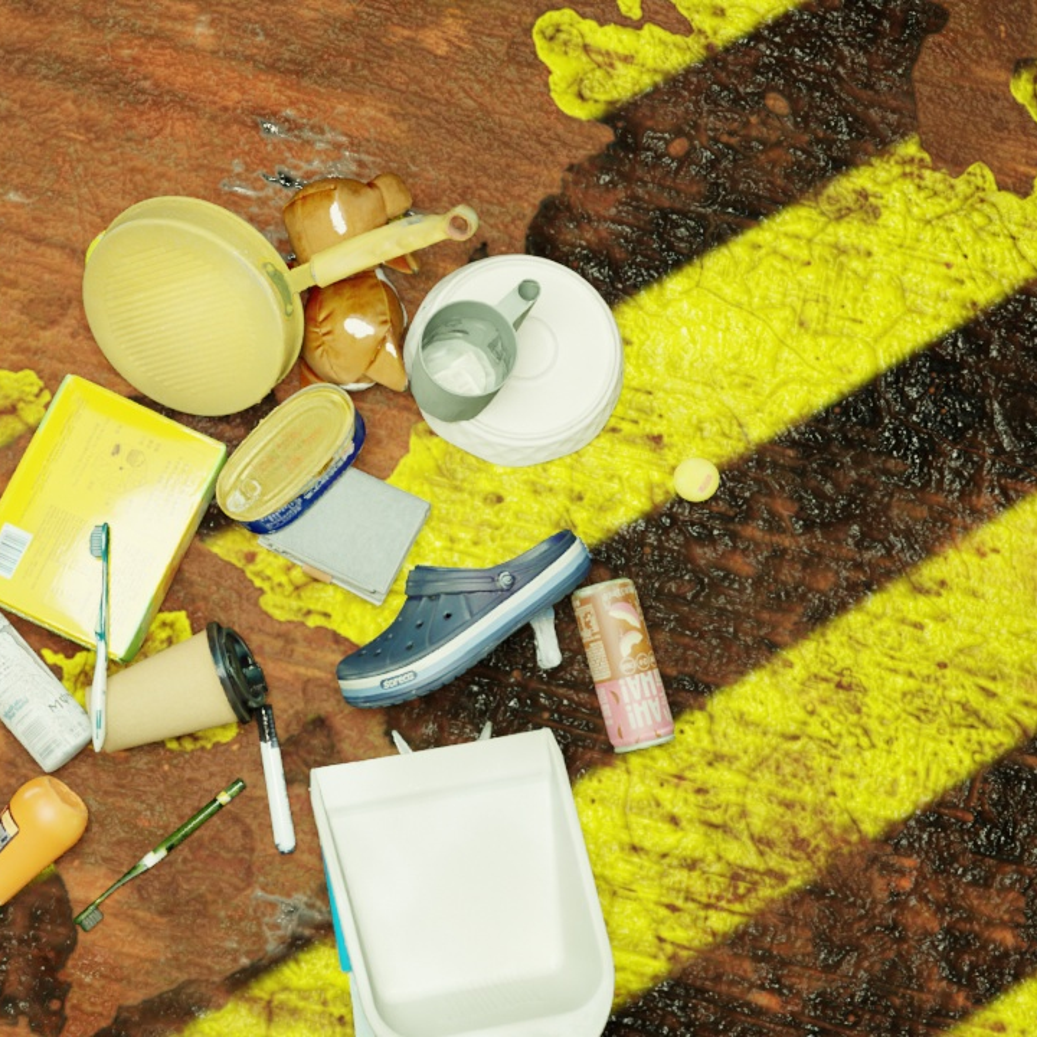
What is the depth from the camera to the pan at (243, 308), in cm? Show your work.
Edge pixels: (111, 223), (472, 236)
Real size across the view ≈ 30.4 cm
Size in the image = sqrt((472 - 111)^2 + (236 - 223)^2) = 361 px
Focal length ≈ 1320 px
Depth = focal length * real size / size in the image = 1320 * 30.4 / 361 = 111.2 cm
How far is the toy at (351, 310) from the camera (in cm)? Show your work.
Edge pixels: (335, 176), (357, 391)
Real size across the view ≈ 19.5 cm
Size in the image = sqrt((357 - 335)^2 + (391 - 176)^2) = 216 px
Depth = focal length * real size / size in the image = 1320 * 19.5 / 216 = 119.2 cm
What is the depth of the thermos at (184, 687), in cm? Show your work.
Edge pixels: (105, 701), (260, 666)
Real size across the view ≈ 13.7 cm
Size in the image = sqrt((260 - 105)^2 + (701 - 666)^2) = 159 px
Depth = focal length * real size / size in the image = 1320 * 13.7 / 159 = 113.7 cm
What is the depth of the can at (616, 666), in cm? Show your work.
Edge pixels: (599, 582), (645, 748)
Real size across the view ≈ 15.2 cm
Size in the image = sqrt((645 - 599)^2 + (748 - 582)^2) = 172 px
Depth = focal length * real size / size in the image = 1320 * 15.2 / 172 = 116.7 cm
